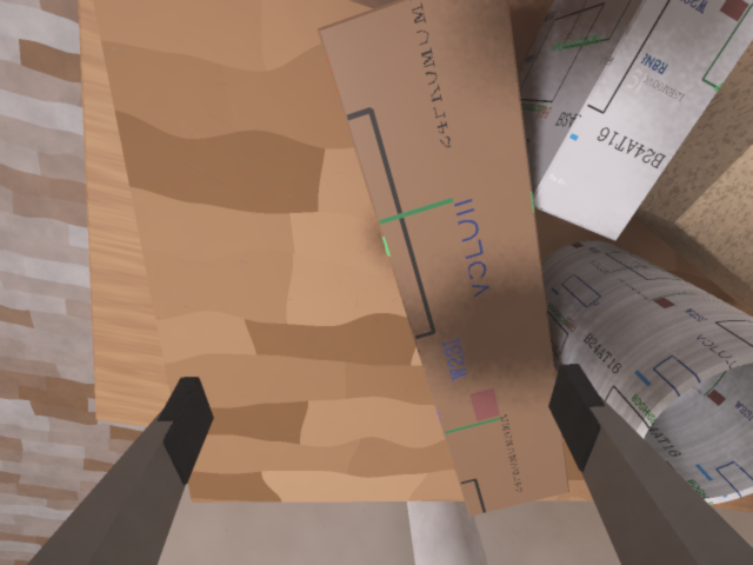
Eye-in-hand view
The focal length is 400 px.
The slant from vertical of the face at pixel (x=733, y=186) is 90 degrees.
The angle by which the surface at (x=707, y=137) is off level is 90 degrees.
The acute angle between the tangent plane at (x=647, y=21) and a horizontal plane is 0 degrees.
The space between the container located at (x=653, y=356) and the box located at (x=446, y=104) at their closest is 1.4 cm.
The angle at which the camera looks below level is 64 degrees.
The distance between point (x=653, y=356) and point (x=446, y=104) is 12.2 cm.
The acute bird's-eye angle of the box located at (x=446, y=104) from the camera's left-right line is 73 degrees.
